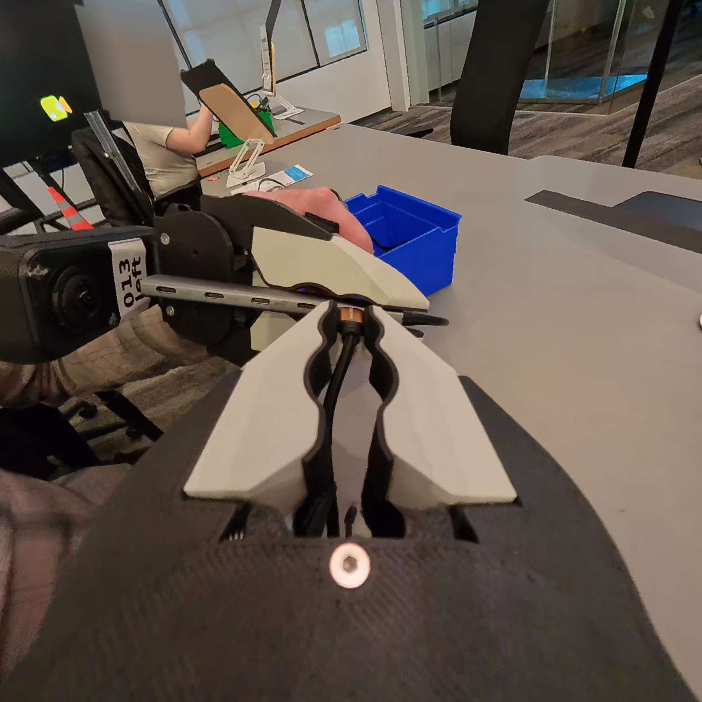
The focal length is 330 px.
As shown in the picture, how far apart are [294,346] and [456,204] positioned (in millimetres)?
673

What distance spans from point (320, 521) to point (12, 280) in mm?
119

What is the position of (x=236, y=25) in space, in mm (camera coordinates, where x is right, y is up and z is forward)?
(-1336, 3790, 3683)

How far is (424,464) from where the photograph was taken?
0.230 feet

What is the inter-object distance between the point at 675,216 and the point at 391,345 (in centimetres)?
59.9

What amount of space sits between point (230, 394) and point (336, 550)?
49 mm

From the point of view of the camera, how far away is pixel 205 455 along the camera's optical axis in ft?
0.233

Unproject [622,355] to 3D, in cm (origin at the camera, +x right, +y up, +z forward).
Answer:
(27.4, -0.4, 33.3)

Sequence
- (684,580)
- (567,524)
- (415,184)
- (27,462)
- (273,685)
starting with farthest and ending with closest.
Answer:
(415,184) → (27,462) → (684,580) → (567,524) → (273,685)

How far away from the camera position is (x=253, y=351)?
183mm

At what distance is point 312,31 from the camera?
12.988 ft

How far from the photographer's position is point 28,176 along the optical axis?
3.484 metres

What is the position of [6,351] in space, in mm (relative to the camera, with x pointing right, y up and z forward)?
(-116, 0, 109)

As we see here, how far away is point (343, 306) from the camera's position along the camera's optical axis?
5.94 inches

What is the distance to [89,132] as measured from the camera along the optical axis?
168.7cm

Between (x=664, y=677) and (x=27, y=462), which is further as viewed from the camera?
(x=27, y=462)

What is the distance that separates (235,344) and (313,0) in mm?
5571

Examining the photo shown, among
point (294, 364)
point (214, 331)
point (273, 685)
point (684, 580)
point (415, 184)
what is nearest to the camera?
point (273, 685)

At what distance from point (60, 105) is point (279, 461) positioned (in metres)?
3.869

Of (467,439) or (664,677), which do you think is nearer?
(664,677)

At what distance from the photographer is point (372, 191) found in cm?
83.9

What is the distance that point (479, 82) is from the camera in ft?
3.615

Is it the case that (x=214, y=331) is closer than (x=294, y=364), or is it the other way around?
(x=294, y=364)
